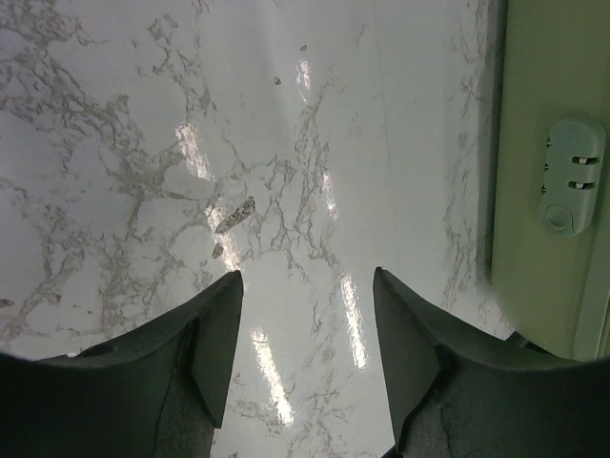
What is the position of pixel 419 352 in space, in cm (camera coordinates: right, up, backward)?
(2.5, -2.8, -8.5)

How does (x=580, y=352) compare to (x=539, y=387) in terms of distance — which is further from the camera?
(x=580, y=352)

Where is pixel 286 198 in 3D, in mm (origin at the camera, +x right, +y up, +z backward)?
(-14, 18, -213)

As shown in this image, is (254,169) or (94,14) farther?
(254,169)

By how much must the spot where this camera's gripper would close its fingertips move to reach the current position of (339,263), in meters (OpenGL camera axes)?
(0.021, -0.004, -0.103)

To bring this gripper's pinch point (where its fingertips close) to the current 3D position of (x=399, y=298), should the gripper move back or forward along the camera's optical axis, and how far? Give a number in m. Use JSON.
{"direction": "back", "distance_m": 0.040}

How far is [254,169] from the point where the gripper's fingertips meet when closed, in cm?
7.4

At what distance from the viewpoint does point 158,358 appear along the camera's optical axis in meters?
0.069

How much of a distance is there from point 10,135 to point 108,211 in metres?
0.043

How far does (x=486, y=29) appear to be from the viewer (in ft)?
0.884

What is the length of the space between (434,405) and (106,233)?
0.148 metres

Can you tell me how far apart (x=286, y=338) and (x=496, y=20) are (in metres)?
0.274

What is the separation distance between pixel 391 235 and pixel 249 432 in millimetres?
168

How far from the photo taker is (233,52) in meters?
0.172

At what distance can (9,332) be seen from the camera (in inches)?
6.00

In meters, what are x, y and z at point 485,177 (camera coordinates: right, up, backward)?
(0.154, 0.046, -0.326)

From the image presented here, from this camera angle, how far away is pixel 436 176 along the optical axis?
11.23 inches

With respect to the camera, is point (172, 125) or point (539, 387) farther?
point (172, 125)

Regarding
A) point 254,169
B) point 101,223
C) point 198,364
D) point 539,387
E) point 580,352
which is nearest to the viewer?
point 539,387

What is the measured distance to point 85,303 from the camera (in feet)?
0.546

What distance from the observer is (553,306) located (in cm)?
28.8

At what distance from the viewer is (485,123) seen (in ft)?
0.994

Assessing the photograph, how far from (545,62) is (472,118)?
6.2 centimetres

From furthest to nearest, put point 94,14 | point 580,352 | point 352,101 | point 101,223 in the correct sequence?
1. point 580,352
2. point 352,101
3. point 101,223
4. point 94,14

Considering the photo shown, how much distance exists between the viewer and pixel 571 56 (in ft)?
0.727

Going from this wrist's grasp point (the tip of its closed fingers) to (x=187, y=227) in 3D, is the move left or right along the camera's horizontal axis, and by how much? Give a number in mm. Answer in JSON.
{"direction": "left", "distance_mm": 59}

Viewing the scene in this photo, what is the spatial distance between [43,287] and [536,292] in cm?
32.8
